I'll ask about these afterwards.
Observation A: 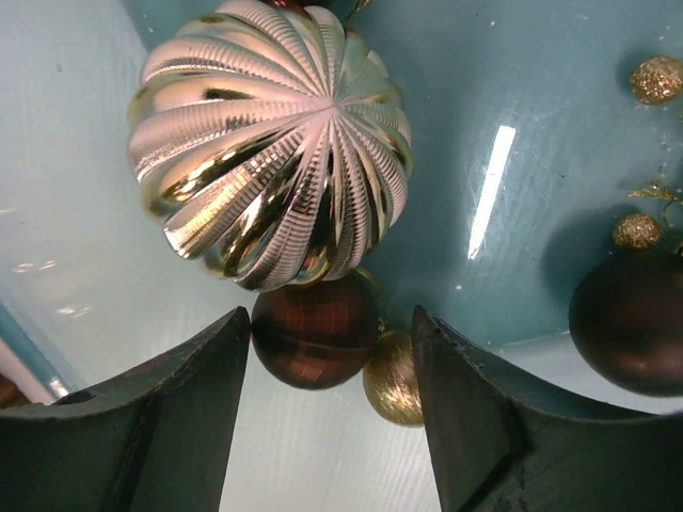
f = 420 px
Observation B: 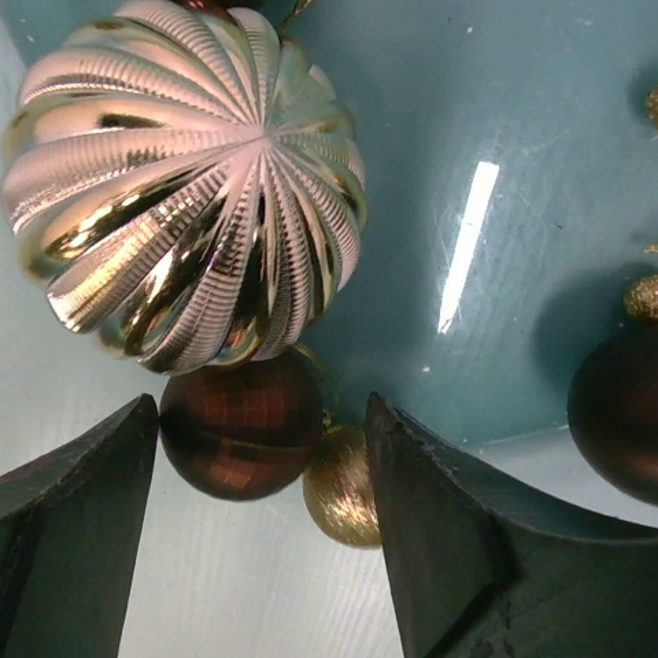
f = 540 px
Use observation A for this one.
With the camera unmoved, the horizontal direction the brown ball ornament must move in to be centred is left.
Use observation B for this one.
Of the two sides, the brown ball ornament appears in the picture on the right.
